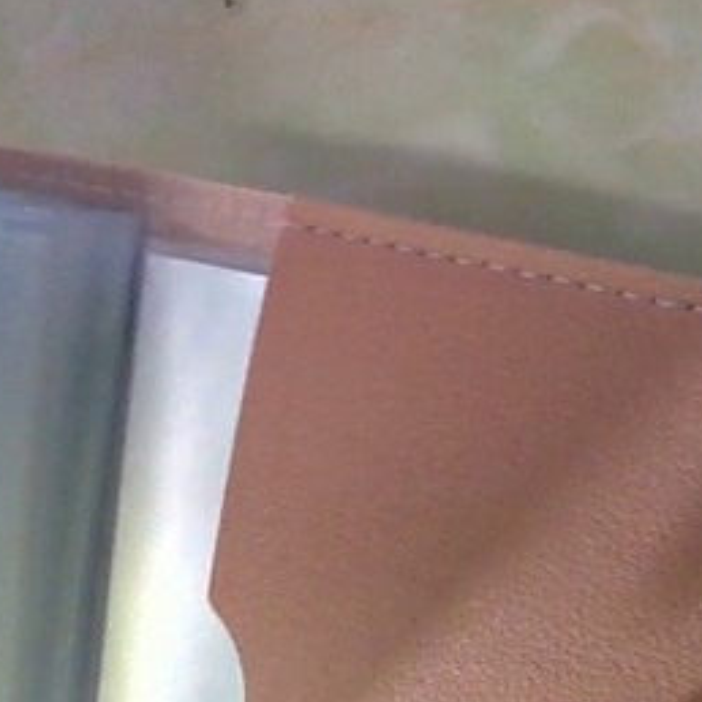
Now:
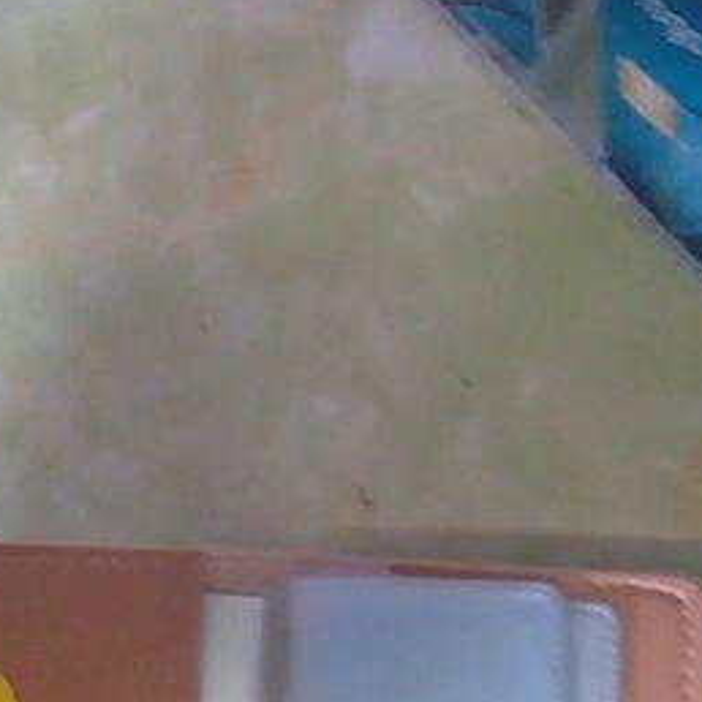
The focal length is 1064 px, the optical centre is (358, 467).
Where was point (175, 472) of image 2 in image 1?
out of view
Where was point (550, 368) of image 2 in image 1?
out of view
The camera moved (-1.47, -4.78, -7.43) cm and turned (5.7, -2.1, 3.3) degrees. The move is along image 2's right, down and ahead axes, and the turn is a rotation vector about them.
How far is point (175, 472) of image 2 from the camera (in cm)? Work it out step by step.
Same point in image 1: out of view, so can't triangulate
Estimated depth ≈ 23.5 cm
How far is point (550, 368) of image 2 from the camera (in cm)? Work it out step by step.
Same point in image 1: out of view, so can't triangulate
Estimated depth ≈ 18.1 cm
